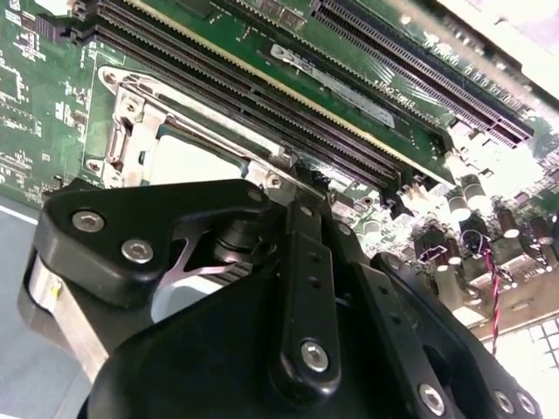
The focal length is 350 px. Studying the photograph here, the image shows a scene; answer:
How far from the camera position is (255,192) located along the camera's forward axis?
0.372ft

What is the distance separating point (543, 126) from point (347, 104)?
80mm

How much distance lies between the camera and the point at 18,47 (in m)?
0.14

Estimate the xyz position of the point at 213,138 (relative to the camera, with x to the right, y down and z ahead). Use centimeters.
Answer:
(-2.8, -3.0, 14.8)

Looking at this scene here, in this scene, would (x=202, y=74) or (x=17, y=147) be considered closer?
(x=202, y=74)

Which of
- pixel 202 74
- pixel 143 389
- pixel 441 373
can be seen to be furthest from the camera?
pixel 202 74

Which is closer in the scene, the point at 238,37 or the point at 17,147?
the point at 238,37

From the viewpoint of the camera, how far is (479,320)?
0.17 metres

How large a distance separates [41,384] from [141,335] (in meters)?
0.16

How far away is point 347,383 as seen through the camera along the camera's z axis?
0.222ft

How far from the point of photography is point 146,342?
0.06 m

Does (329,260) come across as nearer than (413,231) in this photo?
Yes

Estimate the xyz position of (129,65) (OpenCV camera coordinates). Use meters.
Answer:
(-0.059, -0.056, 0.136)

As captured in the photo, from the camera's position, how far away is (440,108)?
0.13 meters

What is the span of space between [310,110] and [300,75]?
3.0cm

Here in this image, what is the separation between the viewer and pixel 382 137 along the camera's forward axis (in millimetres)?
108

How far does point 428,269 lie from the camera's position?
19.5cm

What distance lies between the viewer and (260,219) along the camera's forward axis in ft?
0.36

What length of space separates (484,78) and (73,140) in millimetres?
179

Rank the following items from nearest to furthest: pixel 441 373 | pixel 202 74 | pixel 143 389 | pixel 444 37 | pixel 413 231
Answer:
pixel 143 389, pixel 441 373, pixel 444 37, pixel 202 74, pixel 413 231

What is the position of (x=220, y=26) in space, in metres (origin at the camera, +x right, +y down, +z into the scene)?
(-0.017, -0.053, 0.101)

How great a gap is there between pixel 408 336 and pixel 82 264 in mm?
71
